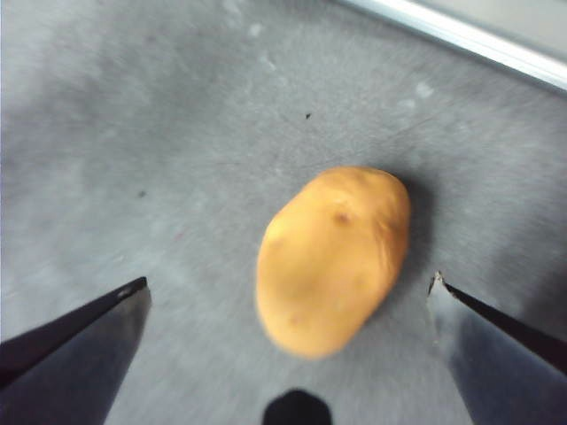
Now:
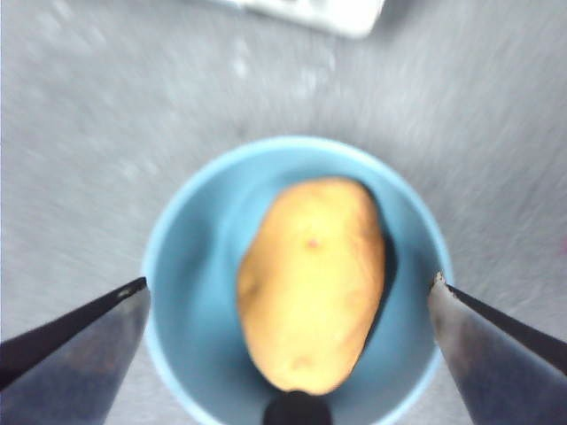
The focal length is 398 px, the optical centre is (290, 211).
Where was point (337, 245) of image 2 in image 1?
moved
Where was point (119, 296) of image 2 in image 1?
on the gripper
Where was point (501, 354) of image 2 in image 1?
on the gripper
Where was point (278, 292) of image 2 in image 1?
moved
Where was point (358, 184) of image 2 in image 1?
moved
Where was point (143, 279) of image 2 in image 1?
on the gripper
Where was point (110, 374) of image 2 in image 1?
on the gripper
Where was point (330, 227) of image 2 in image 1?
moved
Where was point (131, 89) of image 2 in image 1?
[497, 195]
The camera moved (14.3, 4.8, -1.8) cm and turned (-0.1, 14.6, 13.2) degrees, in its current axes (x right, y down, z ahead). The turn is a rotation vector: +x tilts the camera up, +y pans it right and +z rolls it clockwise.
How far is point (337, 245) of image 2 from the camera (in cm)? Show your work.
Same point in image 1: it moved, so can't triangulate
Estimated depth ≈ 15.8 cm
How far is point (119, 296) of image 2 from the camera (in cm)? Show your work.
Same point in image 1: it moves with the camera, so can't triangulate
Estimated depth ≈ 11.1 cm
